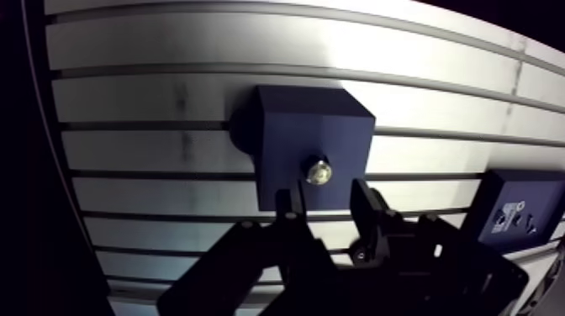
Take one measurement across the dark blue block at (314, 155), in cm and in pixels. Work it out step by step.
Physical span ≈ 9.3 cm
Endpoints: (313, 87), (315, 208)
Span in the image = √((315 - 313)² + (208 - 87)²) = 121 px
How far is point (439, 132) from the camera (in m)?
0.301
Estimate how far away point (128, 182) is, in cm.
28.9
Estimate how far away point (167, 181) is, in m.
0.293
